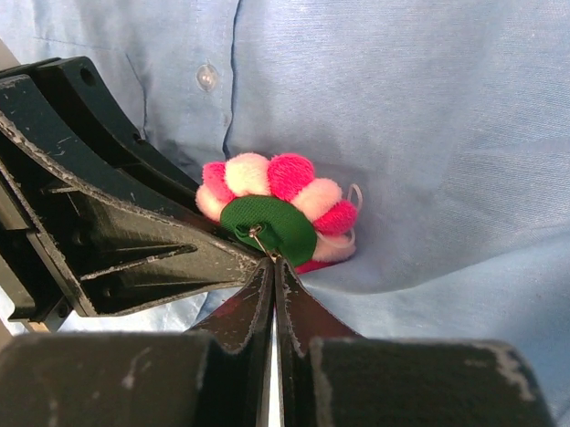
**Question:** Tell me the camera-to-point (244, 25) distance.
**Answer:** 6.0 inches

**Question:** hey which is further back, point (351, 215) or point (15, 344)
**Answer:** point (351, 215)

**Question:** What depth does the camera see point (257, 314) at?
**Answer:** 3.5 inches

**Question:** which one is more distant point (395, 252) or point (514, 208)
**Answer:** point (395, 252)

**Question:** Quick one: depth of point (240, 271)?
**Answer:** 6.2 inches

